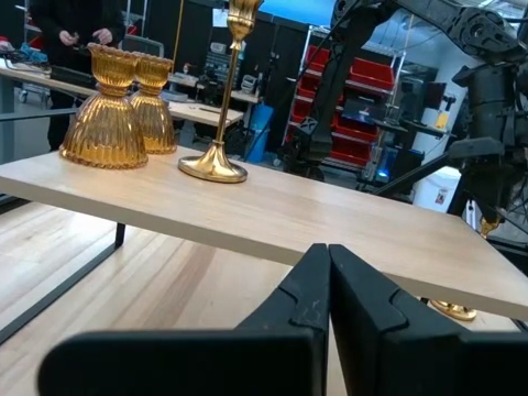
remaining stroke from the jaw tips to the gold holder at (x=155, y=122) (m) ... 0.265
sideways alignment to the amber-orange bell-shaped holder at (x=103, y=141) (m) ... left: 0.166
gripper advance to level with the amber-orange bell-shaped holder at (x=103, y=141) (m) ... 0.188
